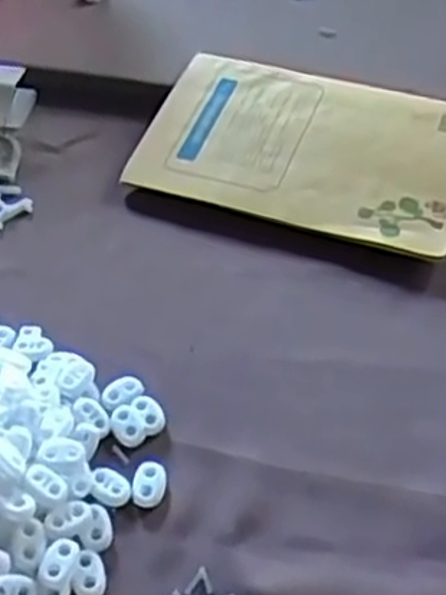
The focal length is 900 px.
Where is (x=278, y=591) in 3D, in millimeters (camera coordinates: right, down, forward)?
(23, 126, 404)

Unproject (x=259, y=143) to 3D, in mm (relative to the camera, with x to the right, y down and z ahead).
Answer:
(24, -103, 598)

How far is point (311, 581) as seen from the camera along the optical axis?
16.05 inches

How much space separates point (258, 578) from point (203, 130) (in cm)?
30.2

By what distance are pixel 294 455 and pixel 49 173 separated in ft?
0.90

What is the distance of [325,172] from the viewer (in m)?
0.57

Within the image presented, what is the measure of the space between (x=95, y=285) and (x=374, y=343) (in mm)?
163

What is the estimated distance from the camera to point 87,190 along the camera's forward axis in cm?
59.8

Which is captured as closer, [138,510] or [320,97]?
[138,510]

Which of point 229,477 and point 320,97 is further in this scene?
point 320,97

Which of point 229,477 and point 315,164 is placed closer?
point 229,477

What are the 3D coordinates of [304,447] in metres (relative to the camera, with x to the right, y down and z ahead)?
(0.039, 0.073, 0.454)

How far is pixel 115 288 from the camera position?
1.736 feet

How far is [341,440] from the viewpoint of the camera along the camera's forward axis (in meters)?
0.46

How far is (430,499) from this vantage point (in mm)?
435

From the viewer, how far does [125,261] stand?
1.799ft

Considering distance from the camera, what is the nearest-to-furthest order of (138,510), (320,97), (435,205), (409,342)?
(138,510)
(409,342)
(435,205)
(320,97)

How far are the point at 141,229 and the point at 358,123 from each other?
0.532 ft

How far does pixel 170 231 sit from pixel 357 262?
117 millimetres

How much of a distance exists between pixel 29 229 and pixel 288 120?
18.9cm

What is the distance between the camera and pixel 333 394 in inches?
18.76

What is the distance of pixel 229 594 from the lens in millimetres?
401

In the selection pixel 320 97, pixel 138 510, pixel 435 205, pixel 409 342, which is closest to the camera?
pixel 138 510
